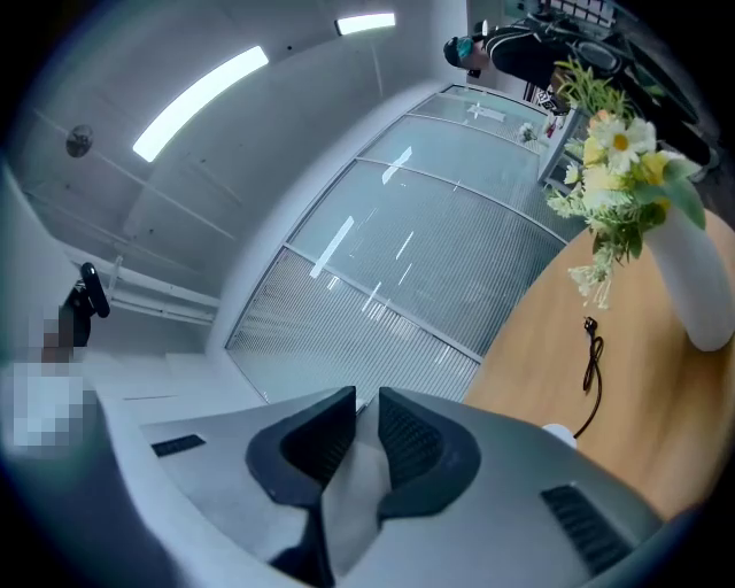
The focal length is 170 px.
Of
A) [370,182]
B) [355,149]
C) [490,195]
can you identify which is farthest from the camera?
[355,149]

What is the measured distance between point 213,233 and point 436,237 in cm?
193.2

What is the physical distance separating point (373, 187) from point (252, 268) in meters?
1.160

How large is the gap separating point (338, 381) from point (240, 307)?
98.1 centimetres

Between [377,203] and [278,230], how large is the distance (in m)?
0.826

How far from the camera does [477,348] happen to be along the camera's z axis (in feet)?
2.680

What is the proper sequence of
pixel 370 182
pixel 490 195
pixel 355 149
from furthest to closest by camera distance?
pixel 355 149, pixel 370 182, pixel 490 195

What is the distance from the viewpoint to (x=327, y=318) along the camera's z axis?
1.027 m

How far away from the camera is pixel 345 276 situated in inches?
42.09

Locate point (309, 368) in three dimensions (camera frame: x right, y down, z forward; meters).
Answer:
(-0.369, 0.428, 0.982)

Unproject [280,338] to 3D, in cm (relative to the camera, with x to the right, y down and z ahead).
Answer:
(-59.7, 27.1, 107.1)

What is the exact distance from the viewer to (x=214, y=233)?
1.263 meters

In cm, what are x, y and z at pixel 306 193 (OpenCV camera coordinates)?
(-55.2, -89.8, 131.5)

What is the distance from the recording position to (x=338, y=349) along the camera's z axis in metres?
0.970

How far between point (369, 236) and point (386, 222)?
148 mm

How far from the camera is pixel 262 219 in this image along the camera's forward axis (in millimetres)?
1368

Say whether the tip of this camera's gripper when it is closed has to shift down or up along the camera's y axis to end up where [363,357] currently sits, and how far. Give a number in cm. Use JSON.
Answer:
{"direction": "down", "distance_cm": 27.9}

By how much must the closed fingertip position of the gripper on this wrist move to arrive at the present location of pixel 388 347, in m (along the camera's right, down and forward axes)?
(0.107, 0.216, 0.809)

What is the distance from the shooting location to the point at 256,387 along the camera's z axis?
1027 mm

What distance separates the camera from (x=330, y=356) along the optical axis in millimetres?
971

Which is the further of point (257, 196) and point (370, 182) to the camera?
point (257, 196)

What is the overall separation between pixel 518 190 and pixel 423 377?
1.431 meters

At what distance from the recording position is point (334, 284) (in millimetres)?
1070

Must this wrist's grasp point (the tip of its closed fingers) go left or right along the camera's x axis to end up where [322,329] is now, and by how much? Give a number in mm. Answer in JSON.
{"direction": "left", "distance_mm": 284}

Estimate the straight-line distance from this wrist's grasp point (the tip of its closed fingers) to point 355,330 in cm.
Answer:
88.3

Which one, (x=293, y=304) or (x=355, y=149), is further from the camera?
(x=355, y=149)
